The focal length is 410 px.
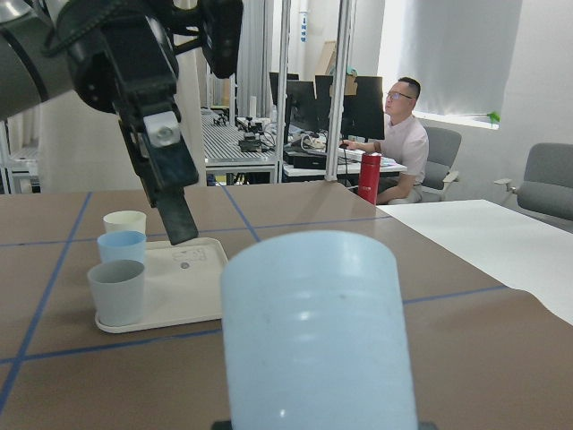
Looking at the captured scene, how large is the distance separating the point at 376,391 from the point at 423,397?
431mm

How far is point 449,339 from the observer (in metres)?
0.613

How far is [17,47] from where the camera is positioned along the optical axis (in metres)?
0.349

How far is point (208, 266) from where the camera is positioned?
804 millimetres

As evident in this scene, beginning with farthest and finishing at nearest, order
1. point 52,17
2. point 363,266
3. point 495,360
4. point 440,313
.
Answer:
point 440,313 → point 495,360 → point 52,17 → point 363,266

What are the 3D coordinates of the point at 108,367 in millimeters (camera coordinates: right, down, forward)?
(-227, 196, 526)

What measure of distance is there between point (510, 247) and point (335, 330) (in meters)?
1.282

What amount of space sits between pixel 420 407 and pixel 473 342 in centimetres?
17.2

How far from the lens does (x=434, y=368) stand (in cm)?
54.9

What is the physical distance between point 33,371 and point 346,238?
1.755ft

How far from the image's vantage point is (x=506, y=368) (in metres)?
0.552

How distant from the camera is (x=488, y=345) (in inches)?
23.62

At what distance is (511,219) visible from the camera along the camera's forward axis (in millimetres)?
1489

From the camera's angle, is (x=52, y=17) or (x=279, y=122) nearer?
(x=52, y=17)

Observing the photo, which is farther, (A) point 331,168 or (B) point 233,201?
(A) point 331,168

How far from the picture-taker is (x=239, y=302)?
0.143 meters

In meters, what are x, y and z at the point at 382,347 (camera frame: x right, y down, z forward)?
(0.031, 0.043, 0.133)

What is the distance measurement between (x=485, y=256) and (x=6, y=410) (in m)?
1.127

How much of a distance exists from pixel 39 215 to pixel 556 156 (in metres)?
2.717

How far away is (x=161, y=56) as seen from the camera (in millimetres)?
306

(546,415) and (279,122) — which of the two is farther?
(279,122)

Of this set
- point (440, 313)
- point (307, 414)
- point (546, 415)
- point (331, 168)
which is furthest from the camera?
point (331, 168)

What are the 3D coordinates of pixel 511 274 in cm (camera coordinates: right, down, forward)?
(57.5, 15.7, 106.2)
